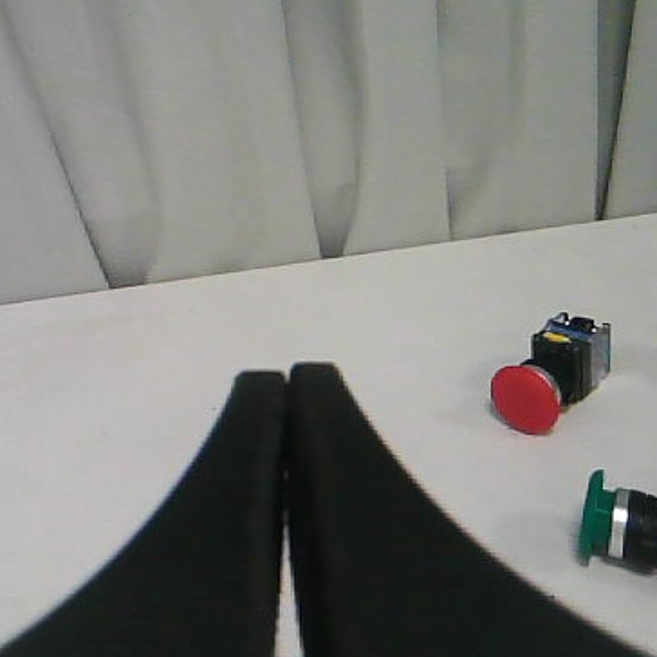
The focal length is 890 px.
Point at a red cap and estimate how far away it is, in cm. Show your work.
Pixel: (524, 392)
Endpoints: (493, 399), (560, 399)
Size in the image = 560 - 493 = 67 px
Real size ≈ 3.3 cm
Depth = focal length * real size / size in the image = 890 * 3.3 / 67 = 43.8 cm
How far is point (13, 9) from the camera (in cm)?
56.2
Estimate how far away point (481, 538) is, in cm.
38.4
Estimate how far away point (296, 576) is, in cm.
9.0
